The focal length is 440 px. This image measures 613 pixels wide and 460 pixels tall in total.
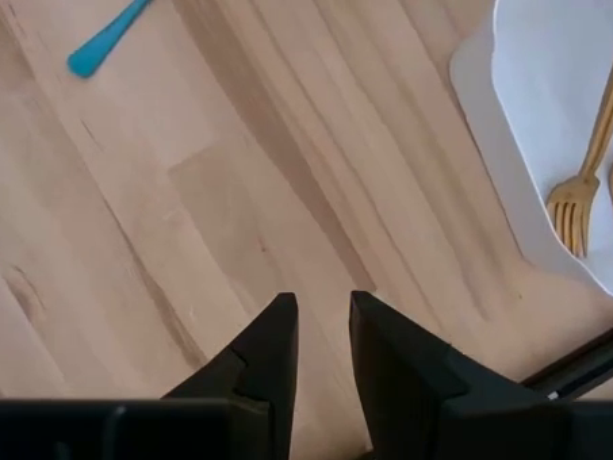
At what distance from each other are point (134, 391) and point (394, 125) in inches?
10.63

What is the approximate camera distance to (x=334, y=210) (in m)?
0.32

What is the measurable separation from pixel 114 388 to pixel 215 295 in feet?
0.33

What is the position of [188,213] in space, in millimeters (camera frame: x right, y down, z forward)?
(-85, -12, 311)

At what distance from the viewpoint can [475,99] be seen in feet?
0.99

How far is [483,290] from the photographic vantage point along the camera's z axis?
0.33m

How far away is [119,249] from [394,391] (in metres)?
0.27

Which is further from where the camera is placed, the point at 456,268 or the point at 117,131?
the point at 456,268

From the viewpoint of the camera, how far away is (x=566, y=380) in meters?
0.32

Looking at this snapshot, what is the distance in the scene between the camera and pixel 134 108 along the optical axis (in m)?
0.30

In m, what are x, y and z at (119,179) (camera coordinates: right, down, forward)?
(-0.133, -0.036, 0.306)

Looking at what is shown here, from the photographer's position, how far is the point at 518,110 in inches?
12.80

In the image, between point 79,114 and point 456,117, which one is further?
point 456,117

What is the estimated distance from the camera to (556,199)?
0.32 metres

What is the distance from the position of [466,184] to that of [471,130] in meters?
0.04

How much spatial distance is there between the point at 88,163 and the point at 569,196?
0.34m

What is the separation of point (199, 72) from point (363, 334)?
26.6 cm

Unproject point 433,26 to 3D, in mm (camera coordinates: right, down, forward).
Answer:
(92, -149, 323)

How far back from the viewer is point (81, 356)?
1.004ft

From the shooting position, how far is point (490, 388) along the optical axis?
0.206 ft
